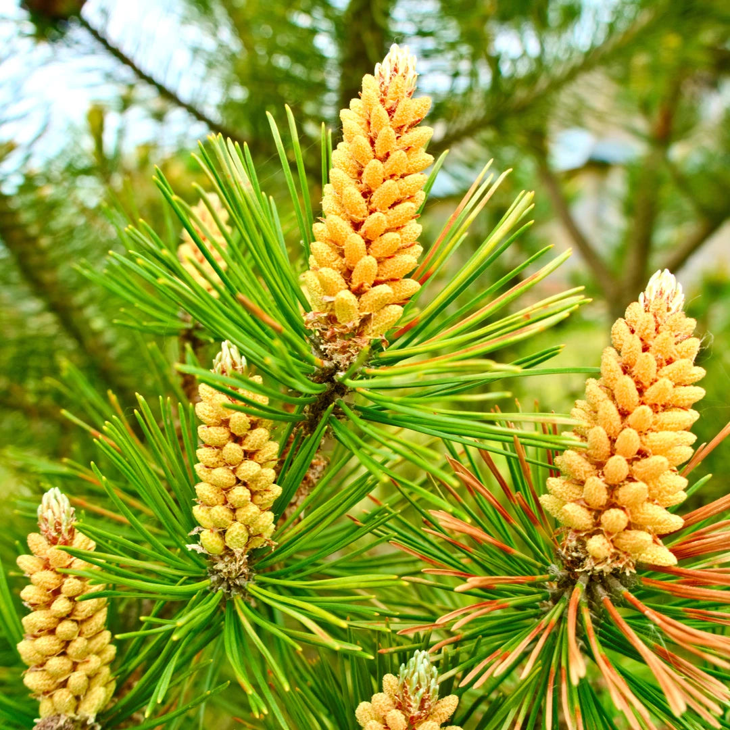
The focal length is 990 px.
**Question:** Depth reading at the pine twig at <158, 84>?
[1] 58.6 cm [2] 91.8 cm [3] 37.4 cm
**Answer:** 1

